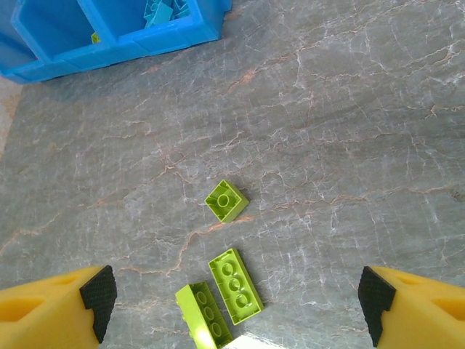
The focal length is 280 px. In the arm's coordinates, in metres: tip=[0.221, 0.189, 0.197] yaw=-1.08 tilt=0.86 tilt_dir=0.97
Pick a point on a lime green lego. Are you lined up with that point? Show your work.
Lime green lego: pixel (237, 291)
Where the gripper would land if it went straight down: (335, 263)
Gap right in the image ≈ -0.090 m
Gap up in the image ≈ -0.026 m
Image right, in the arm's axes = (cos(yaw), sin(yaw)) = (cos(-1.08), sin(-1.08)) = (0.471, -0.882)
Image up, in the arm's axes = (-sin(yaw), cos(yaw)) = (0.882, 0.471)
Move = gap right * image right + gap up * image up = -0.090 * (0.471, -0.882) + (-0.026) * (0.882, 0.471) = (-0.065, 0.067) m
Goal = tip + move = (0.221, 0.189) + (-0.065, 0.067) = (0.156, 0.256) m
Length of the move = sqrt((-0.065)^2 + 0.067^2) = 0.093 m
Lined up (within 0.02 m)? 0.093 >= 0.02, so no
